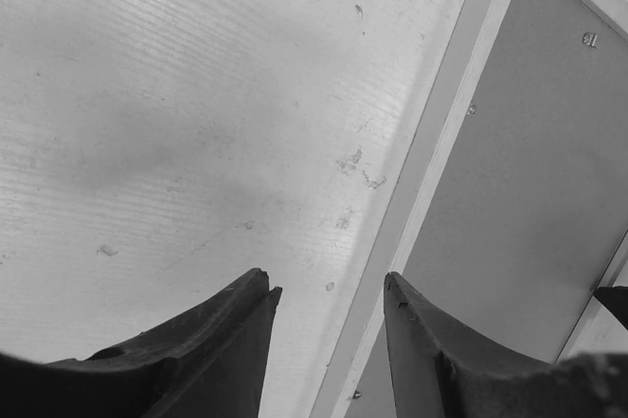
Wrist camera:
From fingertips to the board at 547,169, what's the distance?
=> roughly 10.1 inches
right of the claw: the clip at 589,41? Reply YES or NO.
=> YES
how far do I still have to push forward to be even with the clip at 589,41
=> roughly 8.4 inches
